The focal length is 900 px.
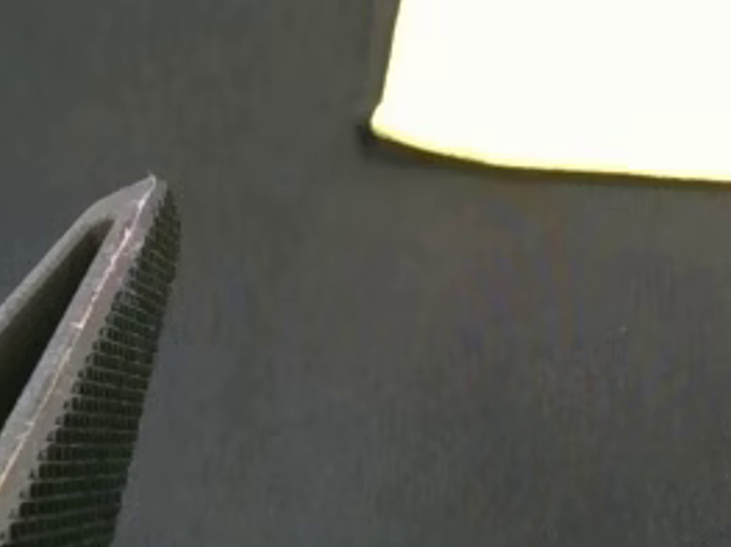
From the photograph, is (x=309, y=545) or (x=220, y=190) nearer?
(x=309, y=545)

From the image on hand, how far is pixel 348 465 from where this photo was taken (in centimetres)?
33.0

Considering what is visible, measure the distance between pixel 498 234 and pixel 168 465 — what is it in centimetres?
17.5

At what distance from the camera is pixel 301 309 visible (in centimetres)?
37.9

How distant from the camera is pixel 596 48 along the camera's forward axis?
480 mm

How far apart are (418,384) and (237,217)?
122 millimetres

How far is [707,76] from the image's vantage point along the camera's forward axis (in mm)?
462

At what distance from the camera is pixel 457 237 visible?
404 millimetres

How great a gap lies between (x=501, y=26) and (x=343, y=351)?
0.23m

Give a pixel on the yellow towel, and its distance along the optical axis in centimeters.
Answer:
[674,6], 50.3 centimeters

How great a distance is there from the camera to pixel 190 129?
1.500 ft

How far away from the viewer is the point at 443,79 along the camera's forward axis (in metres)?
0.47

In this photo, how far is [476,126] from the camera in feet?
1.45

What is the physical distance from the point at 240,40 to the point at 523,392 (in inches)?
10.58

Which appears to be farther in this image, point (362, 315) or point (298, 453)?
point (362, 315)

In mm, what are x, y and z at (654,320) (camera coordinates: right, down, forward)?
(122, 20, 369)

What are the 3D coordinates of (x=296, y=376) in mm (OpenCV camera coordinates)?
(-27, 41, 356)

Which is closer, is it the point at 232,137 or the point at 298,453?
the point at 298,453
